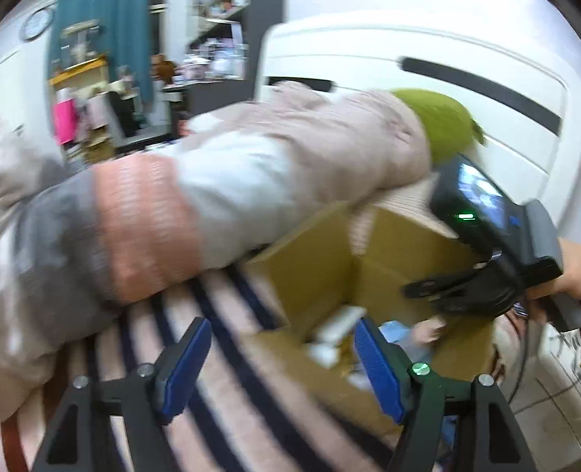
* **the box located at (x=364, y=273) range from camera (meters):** 0.295
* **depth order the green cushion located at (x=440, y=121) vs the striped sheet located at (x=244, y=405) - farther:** green cushion
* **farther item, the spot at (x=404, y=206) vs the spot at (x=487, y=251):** spot at (x=404, y=206)
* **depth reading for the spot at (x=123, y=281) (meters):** 0.274
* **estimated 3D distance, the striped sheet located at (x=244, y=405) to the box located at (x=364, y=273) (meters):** 0.218
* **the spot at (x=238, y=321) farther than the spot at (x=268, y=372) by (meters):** 0.061
